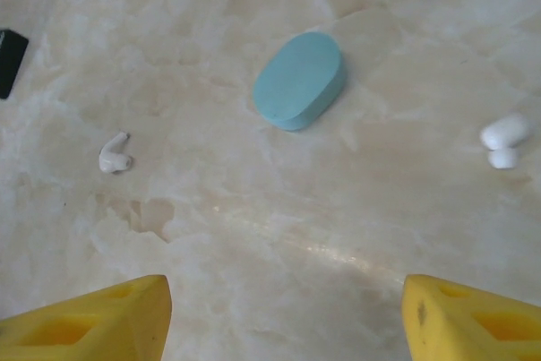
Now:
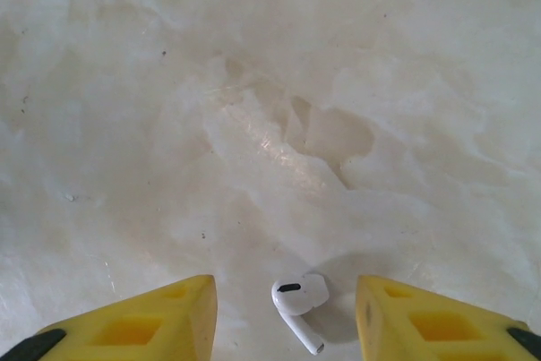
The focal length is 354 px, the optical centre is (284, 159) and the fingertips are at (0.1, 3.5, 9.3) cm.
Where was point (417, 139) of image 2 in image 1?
[195, 198]
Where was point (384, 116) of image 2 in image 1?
[176, 192]
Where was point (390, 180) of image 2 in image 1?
[188, 228]
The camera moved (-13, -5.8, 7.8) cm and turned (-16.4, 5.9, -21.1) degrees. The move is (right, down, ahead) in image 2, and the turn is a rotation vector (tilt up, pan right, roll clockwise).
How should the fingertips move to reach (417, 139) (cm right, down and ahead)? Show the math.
Same point in image 1: (195, 198)
Lens distortion: small
Without the rotation = (195, 198) rotated by (16.4, -5.9, 21.1) degrees = (164, 54)
Disparity in x = 164 - 417 = -253 px
Pixels from centre = 164 - 284 = -120 px
Depth = (focal length * move right - pixels from centre * move ahead) / disparity = (354 * (-13) - (-120) * 7.8) / (-253) = (-4602 - (-936)) / (-253) = -3666 / (-253) = 14.5 cm
Right of the camera = (x - centre x) * depth / focal length = (417 - 284) * 14.5 / 354 = 5.4 cm
Down from the camera = (y - centre y) * depth / focal length = (139 - 159) * 14.5 / 354 = -0.8 cm
Offset = (right, down, depth) - fingertips = (5.4, -0.8, 14.5) - (0.1, 3.5, 9.3) = (5.3, -4.3, 5.2) cm
Between the fingers? no
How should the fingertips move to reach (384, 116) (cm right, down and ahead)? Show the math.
Same point in image 1: (176, 192)
Lens distortion: small
Without the rotation = (176, 192) rotated by (16.4, -5.9, 21.1) degrees = (145, 40)
Disparity in x = 145 - 384 = -239 px
Pixels from centre = 145 - 284 = -139 px
Depth = (focal length * move right - pixels from centre * move ahead) / disparity = (354 * (-13) - (-139) * 7.8) / (-239) = (-4602 - (-1084.2)) / (-239) = -3517.8 / (-239) = 14.7 cm
Right of the camera = (x - centre x) * depth / focal length = (384 - 284) * 14.7 / 354 = 4.2 cm
Down from the camera = (y - centre y) * depth / focal length = (116 - 159) * 14.7 / 354 = -1.8 cm
Offset = (right, down, depth) - fingertips = (4.2, -1.8, 14.7) - (0.1, 3.5, 9.3) = (4.1, -5.3, 5.4) cm
Between the fingers? no
